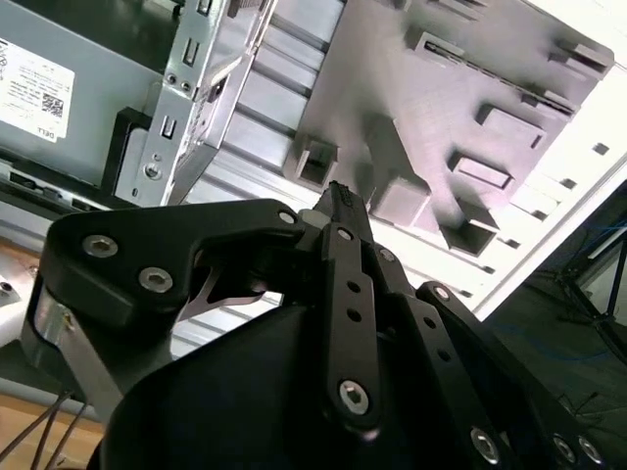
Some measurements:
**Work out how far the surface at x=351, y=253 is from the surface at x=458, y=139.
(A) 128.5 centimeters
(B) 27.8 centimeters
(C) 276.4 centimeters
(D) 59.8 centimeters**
B

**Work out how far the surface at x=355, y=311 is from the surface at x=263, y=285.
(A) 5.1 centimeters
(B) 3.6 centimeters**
B

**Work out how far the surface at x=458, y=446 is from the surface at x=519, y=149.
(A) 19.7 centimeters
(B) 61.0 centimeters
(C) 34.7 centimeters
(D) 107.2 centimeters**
C

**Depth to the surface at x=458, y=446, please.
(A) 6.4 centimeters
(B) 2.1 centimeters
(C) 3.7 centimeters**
A

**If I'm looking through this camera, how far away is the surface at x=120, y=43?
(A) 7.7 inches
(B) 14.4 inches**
A

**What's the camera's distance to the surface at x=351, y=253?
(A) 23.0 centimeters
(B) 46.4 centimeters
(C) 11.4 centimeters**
C

